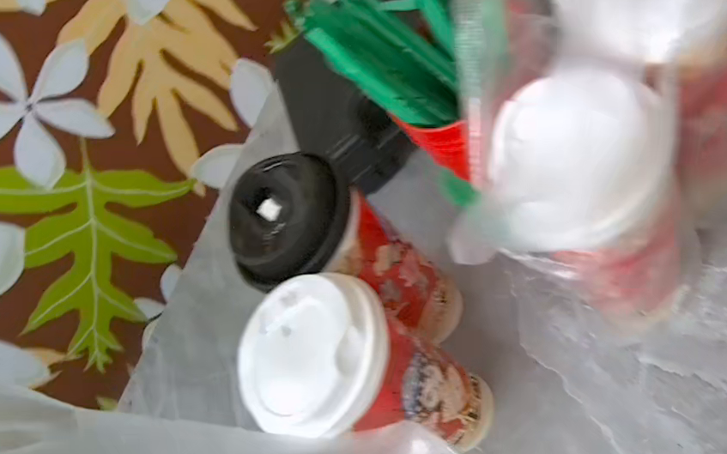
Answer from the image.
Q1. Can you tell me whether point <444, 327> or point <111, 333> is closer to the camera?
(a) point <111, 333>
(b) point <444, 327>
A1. b

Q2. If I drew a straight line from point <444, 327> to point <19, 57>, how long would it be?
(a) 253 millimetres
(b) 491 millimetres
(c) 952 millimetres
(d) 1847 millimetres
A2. b

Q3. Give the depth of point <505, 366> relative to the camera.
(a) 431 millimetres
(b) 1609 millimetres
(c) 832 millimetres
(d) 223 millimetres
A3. a

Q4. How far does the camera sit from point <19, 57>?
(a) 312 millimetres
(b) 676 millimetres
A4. b

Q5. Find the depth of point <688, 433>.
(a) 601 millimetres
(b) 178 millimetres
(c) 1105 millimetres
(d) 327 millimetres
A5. d

